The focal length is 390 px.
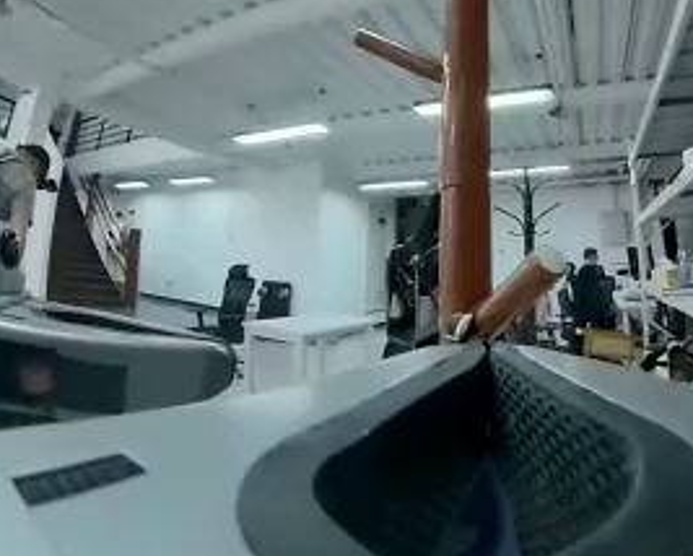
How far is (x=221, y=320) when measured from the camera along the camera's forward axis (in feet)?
14.577

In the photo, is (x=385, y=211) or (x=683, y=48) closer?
(x=683, y=48)

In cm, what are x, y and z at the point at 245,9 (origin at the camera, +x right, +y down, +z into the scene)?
(-83.8, -178.0, 243.9)

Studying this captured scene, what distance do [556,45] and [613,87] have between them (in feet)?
2.915

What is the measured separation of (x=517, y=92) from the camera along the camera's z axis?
245.0cm

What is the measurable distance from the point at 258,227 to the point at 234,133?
1.409 m

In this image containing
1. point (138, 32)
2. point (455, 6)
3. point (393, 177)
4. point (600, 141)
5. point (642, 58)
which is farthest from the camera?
point (393, 177)

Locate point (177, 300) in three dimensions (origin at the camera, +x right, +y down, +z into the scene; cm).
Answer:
(-257.7, 40.1, 641.1)

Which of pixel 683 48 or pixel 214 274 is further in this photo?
pixel 214 274

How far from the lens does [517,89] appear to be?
2.457 metres

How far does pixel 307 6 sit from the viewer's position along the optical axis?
2.090m

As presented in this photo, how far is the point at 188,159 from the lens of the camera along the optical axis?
18.333ft

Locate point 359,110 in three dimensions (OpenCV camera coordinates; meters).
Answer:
(0.065, -1.759, 4.026)

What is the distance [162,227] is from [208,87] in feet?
10.876

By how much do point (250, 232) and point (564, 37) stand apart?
16.293ft

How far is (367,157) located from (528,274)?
537.2 centimetres

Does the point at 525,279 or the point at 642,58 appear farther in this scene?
the point at 642,58

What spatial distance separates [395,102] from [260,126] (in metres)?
1.853

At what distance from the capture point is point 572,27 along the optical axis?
2026mm

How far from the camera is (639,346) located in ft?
6.525

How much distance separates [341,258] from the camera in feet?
18.911

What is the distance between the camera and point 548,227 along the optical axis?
4.942m

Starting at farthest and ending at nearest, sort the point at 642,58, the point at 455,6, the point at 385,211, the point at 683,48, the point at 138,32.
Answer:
the point at 385,211 > the point at 138,32 > the point at 642,58 > the point at 683,48 > the point at 455,6
